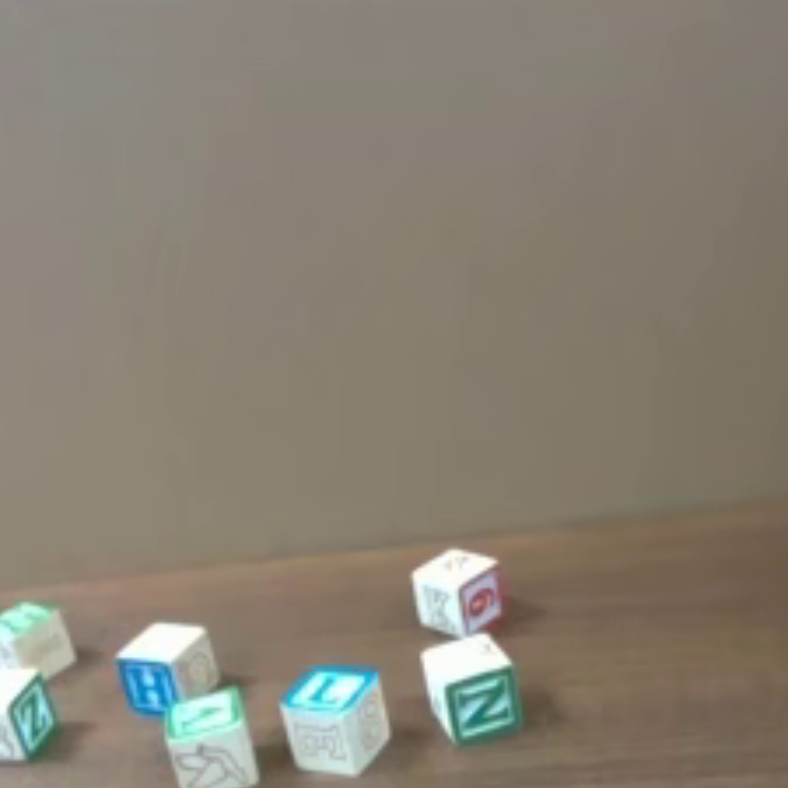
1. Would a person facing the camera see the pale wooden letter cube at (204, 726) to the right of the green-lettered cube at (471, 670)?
Yes
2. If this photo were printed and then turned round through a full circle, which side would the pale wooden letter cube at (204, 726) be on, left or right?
Left
